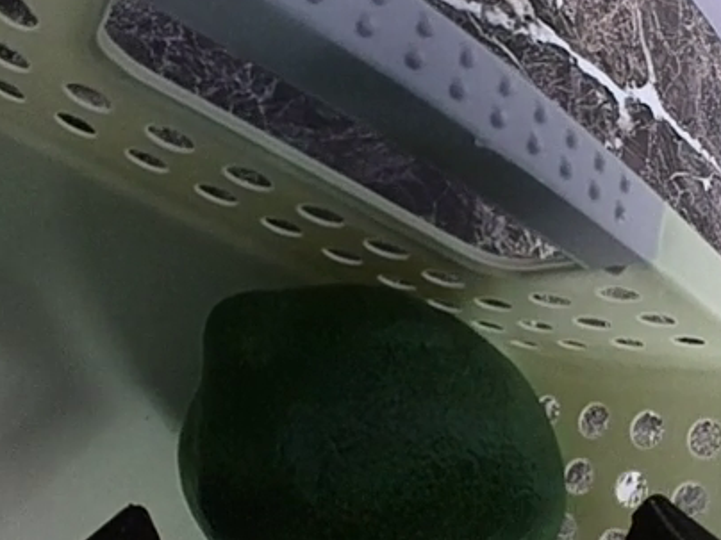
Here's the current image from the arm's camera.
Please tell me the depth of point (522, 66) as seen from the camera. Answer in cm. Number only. 18.9
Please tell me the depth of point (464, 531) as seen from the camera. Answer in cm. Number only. 9.9
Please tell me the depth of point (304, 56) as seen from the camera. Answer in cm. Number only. 6.3
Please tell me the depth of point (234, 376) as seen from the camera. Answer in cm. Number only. 10.4
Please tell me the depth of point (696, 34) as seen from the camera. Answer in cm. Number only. 26.4
